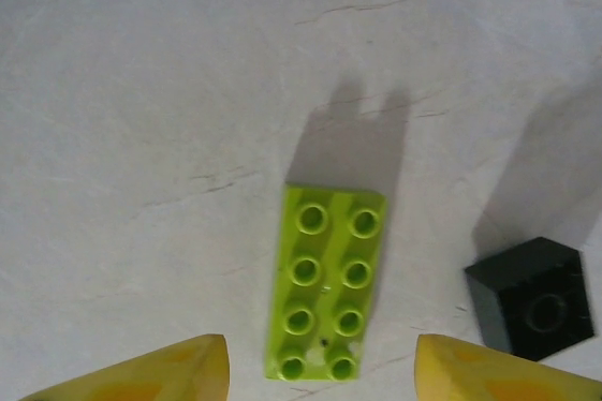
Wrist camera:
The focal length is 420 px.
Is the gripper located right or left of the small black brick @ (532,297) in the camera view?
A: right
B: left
B: left
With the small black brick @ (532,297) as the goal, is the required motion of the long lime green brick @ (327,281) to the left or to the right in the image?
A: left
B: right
B: right
